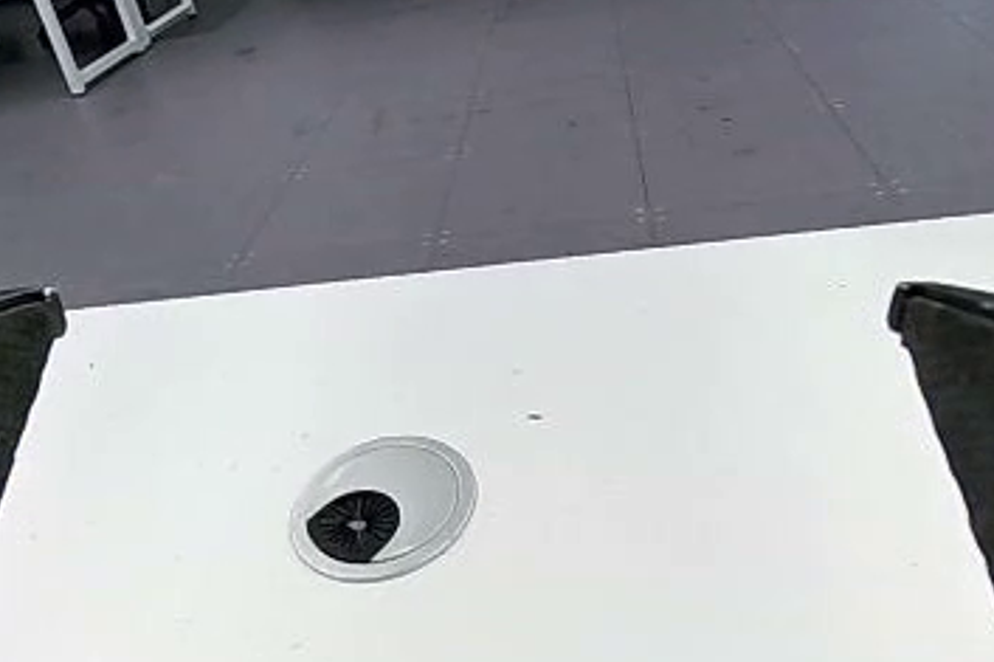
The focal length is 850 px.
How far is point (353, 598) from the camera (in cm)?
25.0
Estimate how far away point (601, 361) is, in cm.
32.4
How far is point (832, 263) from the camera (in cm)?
35.2
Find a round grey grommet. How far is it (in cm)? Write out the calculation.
Pixel: (387, 508)
Edge pixels: (294, 509), (471, 509)
Apparent size = 471 − 294 = 177 px
Actual size ≈ 6.1 cm
Depth = focal length × actual size / apparent size = 850 × 6.1 / 177 = 29.3 cm
